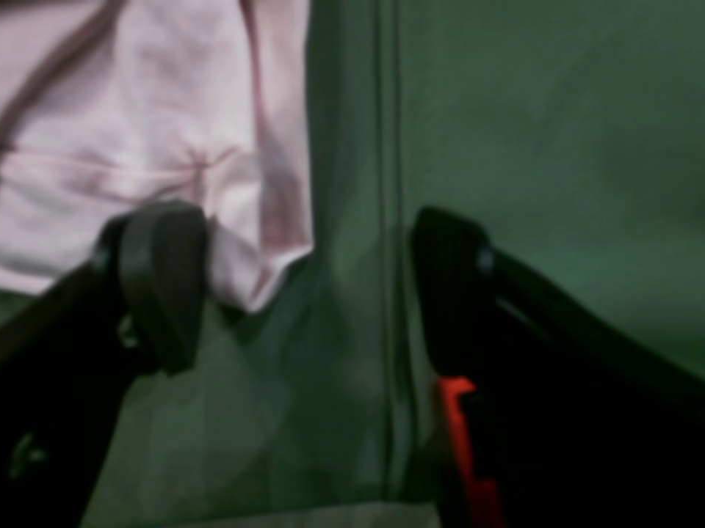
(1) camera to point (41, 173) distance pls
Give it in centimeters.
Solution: Around 8.8 centimeters
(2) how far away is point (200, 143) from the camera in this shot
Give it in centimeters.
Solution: Around 9.3 centimeters
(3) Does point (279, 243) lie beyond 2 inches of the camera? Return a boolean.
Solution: True
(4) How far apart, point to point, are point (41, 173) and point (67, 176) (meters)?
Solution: Around 0.006 meters
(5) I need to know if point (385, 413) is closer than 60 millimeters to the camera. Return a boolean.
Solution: False
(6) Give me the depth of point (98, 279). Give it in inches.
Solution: Around 2.7 inches
